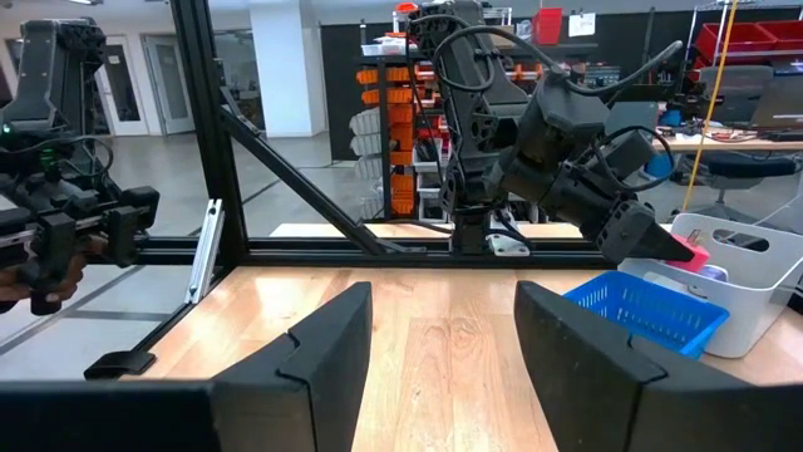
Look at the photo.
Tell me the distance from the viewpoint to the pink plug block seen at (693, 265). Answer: about 410 mm
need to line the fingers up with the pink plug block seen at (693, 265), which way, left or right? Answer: right
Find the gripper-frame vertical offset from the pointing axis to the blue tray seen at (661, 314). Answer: 169 mm down
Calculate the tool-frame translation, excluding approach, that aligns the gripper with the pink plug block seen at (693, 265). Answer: 285 mm right, then 126 mm down
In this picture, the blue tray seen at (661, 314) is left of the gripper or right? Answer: right
